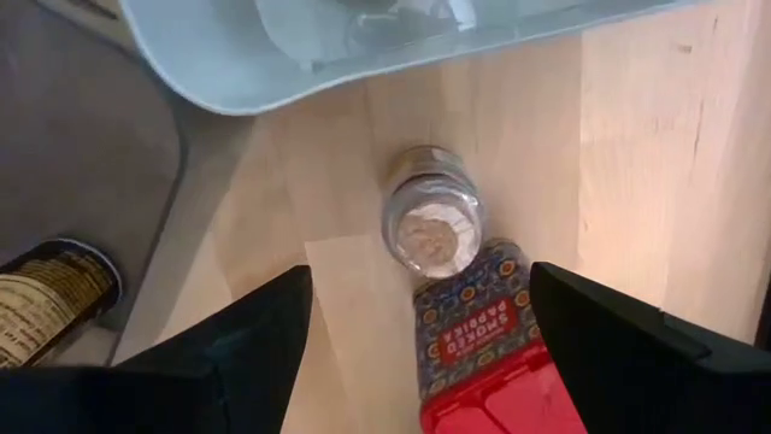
TCP vertical move in camera frame for the red-lidded paprika tin located at [481, 351]: down
the red-lidded paprika tin located at [481, 351] lateral side: right
axial distance tip to the red-lidded paprika tin located at [481, 351] (m): 0.03
